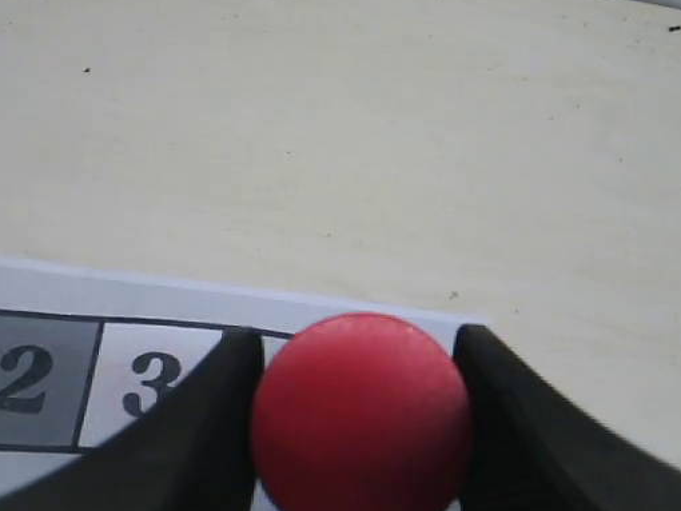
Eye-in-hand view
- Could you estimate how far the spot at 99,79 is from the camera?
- 27.8 cm
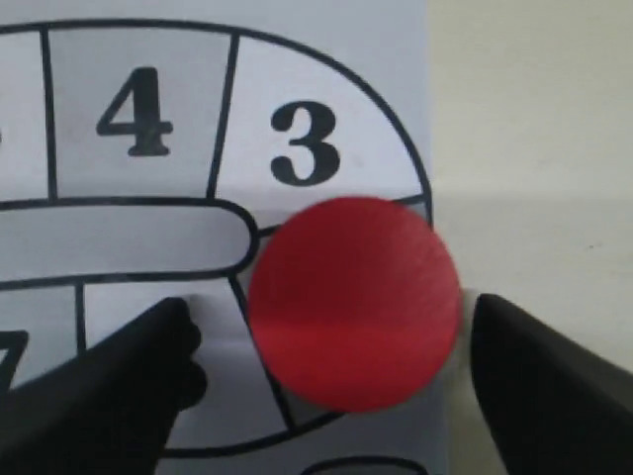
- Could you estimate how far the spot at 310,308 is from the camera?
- 7.7 cm
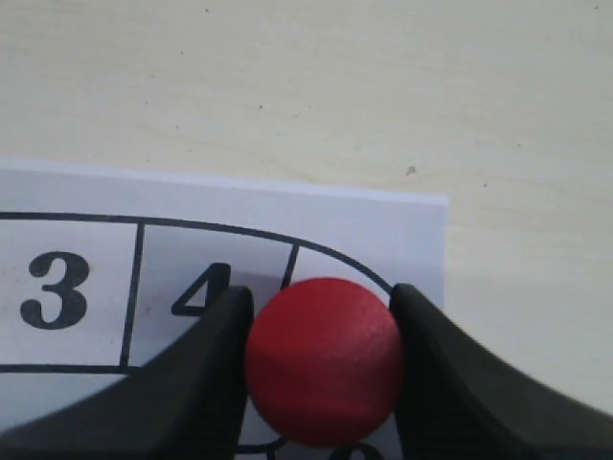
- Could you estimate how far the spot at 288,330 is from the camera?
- 10.1 cm
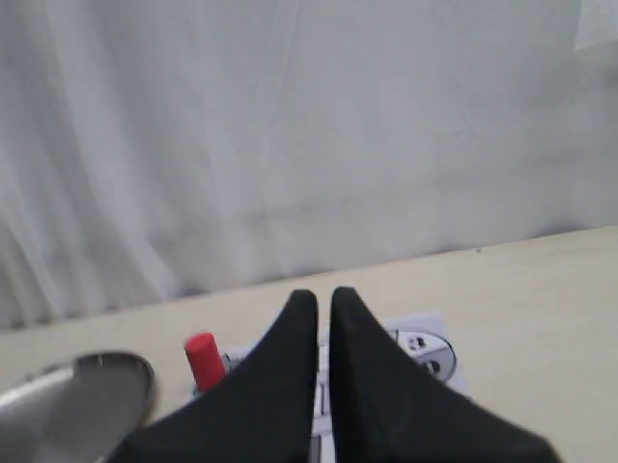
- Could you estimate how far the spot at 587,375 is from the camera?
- 42.8 cm
